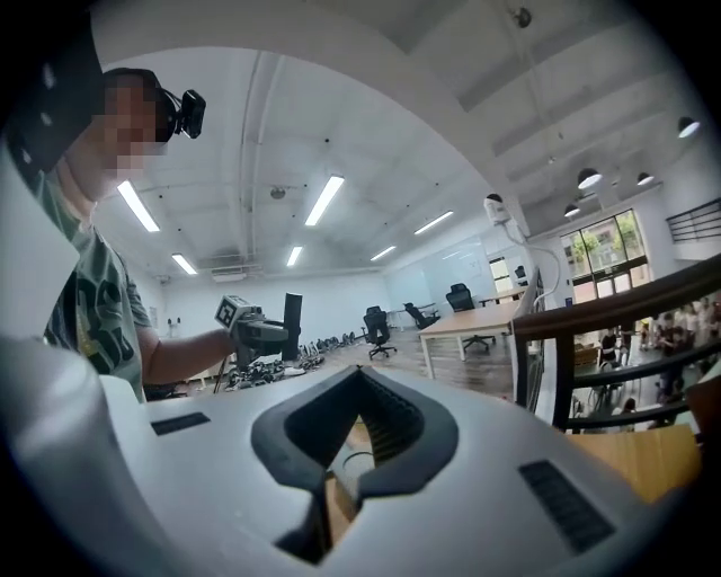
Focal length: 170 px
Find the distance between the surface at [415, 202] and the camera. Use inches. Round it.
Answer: Its depth is about 178 inches.
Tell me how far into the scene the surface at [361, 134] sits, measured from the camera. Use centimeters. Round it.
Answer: 212 centimeters, roughly.
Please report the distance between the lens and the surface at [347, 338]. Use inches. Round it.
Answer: Maybe 238 inches.
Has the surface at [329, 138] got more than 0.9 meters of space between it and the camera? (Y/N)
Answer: Y
